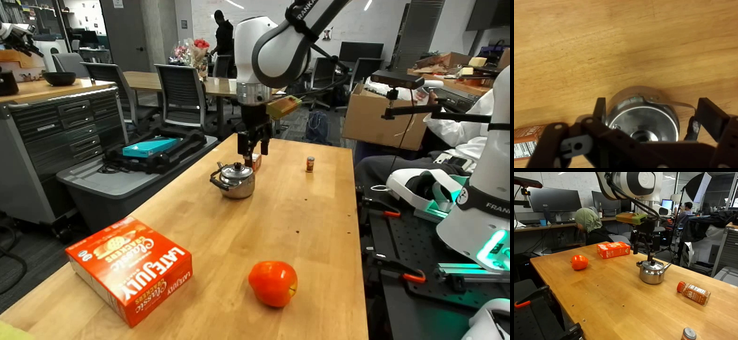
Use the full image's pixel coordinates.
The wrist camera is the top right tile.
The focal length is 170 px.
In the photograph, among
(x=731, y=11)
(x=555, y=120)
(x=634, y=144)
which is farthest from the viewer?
(x=555, y=120)

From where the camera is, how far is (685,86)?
28.5 cm

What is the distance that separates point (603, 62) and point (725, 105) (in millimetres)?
218

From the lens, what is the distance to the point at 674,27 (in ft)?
0.848

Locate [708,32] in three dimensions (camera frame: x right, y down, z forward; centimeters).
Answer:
(12.3, -7.8, 26.0)

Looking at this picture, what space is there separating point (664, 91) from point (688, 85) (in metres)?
0.039

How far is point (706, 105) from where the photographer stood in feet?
0.480

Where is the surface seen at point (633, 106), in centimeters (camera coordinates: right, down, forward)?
(1.0, 2.9, 22.0)

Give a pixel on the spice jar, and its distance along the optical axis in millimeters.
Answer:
(518, 140), 269 millimeters

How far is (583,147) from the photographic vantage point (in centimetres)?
11.2

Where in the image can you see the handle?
(693, 128)

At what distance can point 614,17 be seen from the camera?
25.5 cm

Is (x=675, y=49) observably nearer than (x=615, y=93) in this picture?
Yes

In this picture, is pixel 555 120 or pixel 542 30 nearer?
pixel 542 30

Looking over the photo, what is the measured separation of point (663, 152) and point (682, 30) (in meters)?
0.217

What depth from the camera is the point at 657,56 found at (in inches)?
10.68

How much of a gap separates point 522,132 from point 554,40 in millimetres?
163

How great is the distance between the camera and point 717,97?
0.290 meters

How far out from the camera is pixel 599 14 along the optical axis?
0.831ft
